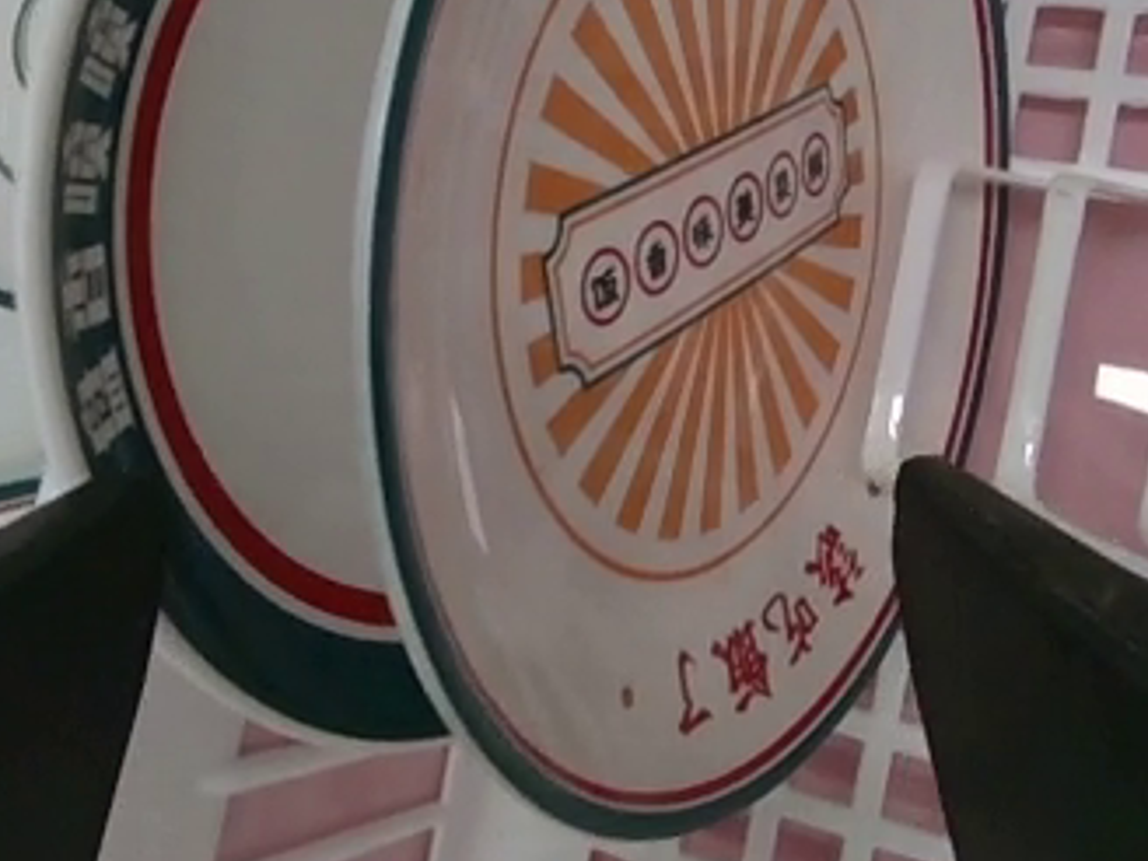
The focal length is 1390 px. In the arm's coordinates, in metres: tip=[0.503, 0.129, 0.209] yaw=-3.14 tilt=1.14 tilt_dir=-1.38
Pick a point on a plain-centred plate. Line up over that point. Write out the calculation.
Plain-centred plate: pixel (211, 43)
Going straight down, the gripper lands at: (754, 544)
Error right in the picture ≈ -0.053 m
Error up in the picture ≈ 0.066 m
Picture right, in the arm's axes = (cos(yaw), sin(yaw)) = (cos(-3.14), sin(-3.14)) = (-1.000, -0.002)
Picture up, in the arm's axes = (-sin(yaw), cos(yaw)) = (0.002, -1.000)
Move = error right · picture right + error up · picture up = -0.053 · (-1.000, -0.002) + 0.066 · (0.002, -1.000) = (0.053, -0.066) m
Target = tip + move = (0.503, 0.129) + (0.053, -0.066) = (0.556, 0.063) m
Distance to move = √(0.053² + (-0.066)²) = 0.085 m
Lined up already (within 0.02 m)? 0.085 ≥ 0.02, so no
